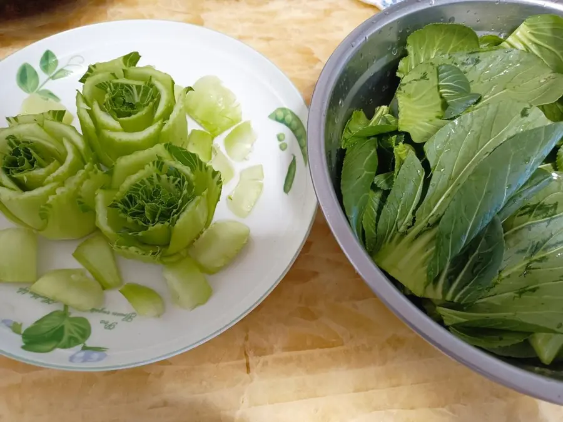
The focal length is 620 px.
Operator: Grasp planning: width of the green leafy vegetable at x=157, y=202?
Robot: 70 mm
